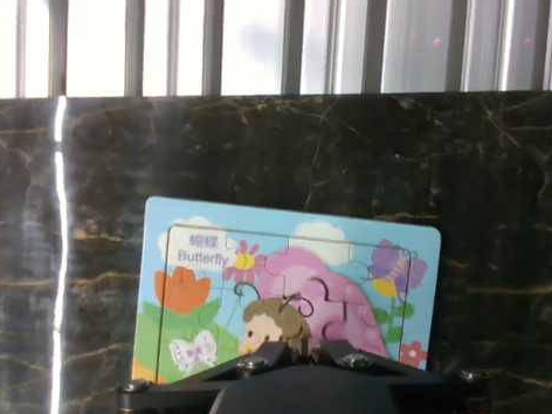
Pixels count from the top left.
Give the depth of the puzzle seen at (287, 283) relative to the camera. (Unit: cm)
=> 26.4 cm.
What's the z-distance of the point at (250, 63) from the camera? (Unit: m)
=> 0.262 m.
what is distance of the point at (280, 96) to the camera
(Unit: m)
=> 0.261 m.
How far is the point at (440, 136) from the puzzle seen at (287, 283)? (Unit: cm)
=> 10.5 cm.
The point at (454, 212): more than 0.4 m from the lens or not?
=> No.
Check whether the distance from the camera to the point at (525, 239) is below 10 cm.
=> No.
